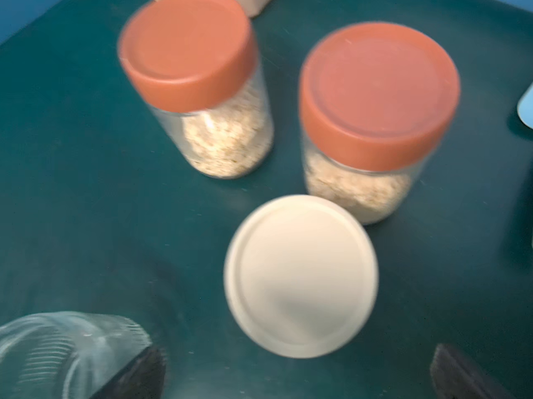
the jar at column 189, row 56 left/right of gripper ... left
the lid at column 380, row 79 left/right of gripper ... right
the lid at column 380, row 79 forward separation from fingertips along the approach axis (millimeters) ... 94
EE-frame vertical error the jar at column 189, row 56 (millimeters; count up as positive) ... +87
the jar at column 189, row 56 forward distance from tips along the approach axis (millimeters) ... 116
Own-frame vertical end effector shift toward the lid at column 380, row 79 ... up
